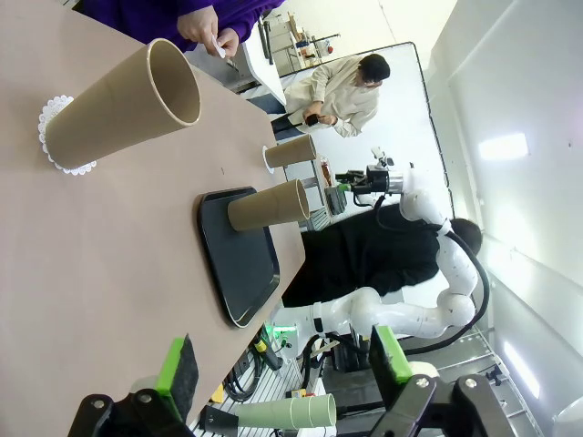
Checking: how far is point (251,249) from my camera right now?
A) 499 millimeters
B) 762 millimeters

B

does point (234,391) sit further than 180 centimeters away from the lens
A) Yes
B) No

B

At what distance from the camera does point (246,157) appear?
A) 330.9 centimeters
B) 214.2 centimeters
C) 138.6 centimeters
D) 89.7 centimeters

D

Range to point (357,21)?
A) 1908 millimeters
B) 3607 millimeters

B

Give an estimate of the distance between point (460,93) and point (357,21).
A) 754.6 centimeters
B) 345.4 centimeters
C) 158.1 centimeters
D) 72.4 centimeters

C

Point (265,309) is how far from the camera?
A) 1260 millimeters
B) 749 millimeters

B

